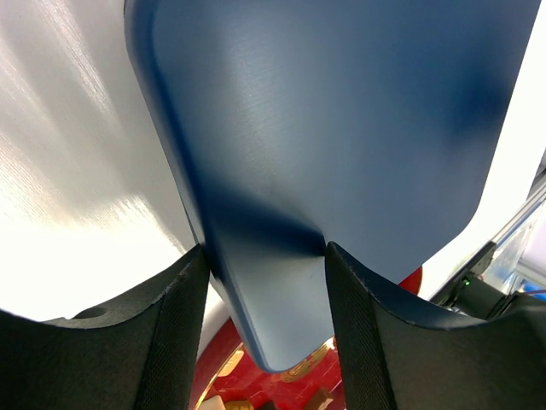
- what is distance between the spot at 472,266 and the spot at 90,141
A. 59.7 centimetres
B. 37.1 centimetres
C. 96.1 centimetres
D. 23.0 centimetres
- A.
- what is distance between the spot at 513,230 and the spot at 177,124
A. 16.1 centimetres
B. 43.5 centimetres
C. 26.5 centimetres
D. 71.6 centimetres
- D.
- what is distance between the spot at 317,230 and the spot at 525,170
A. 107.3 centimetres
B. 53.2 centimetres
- B.
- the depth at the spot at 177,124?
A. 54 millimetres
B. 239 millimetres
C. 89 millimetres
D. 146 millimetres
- C.
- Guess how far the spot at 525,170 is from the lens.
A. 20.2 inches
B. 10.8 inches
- A.
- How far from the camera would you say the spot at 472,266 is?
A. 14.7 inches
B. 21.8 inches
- B.
